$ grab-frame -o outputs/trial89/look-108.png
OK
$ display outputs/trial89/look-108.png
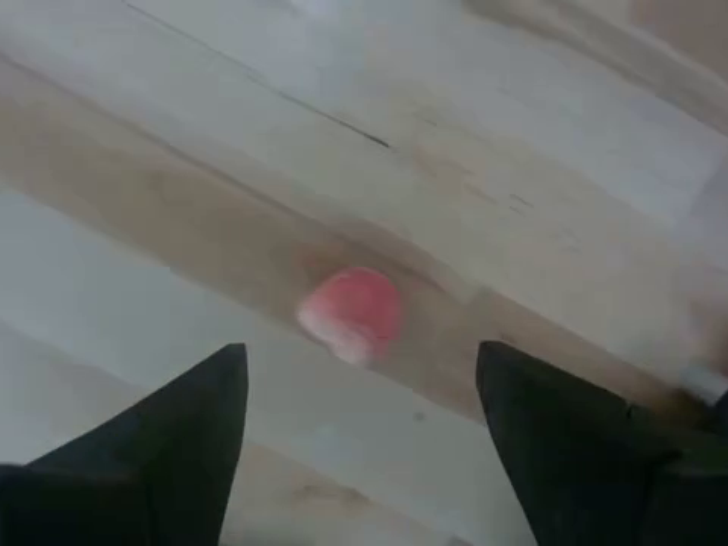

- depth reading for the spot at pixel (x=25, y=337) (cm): 15.3
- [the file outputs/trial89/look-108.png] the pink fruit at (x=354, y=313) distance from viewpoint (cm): 15.2
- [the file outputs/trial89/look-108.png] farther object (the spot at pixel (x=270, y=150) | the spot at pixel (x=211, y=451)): spot at pixel (x=270, y=150)
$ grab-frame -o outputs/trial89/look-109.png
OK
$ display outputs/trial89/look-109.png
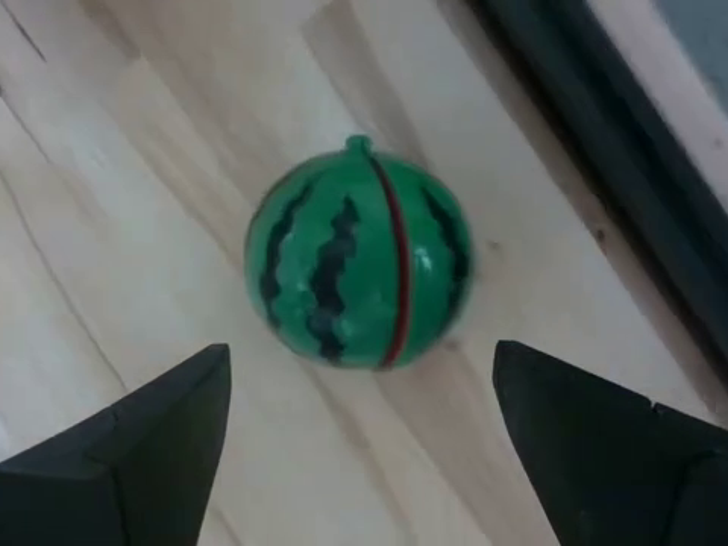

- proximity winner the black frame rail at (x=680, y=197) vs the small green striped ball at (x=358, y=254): small green striped ball
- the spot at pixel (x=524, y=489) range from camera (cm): 18.0
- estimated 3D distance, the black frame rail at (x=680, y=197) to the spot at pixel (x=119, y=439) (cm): 16.3
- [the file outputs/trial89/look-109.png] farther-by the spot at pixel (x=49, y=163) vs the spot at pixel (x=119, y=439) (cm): 10.8
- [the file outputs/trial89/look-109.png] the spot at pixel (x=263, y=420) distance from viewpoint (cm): 17.9
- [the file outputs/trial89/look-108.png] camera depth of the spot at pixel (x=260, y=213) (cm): 15.2
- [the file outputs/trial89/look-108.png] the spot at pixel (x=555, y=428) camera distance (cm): 8.0
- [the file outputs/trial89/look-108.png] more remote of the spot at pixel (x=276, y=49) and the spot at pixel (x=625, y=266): spot at pixel (x=625, y=266)
